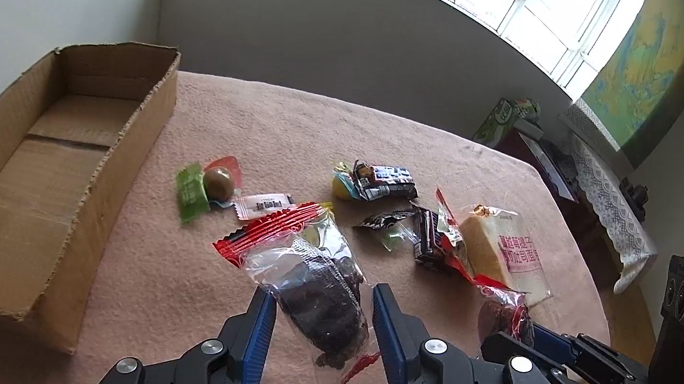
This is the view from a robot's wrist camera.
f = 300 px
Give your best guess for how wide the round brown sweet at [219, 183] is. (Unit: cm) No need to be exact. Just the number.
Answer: 2
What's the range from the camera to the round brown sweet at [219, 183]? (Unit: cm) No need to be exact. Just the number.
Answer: 21
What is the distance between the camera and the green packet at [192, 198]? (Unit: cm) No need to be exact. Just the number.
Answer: 19
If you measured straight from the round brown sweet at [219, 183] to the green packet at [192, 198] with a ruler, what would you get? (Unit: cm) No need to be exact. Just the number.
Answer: 2
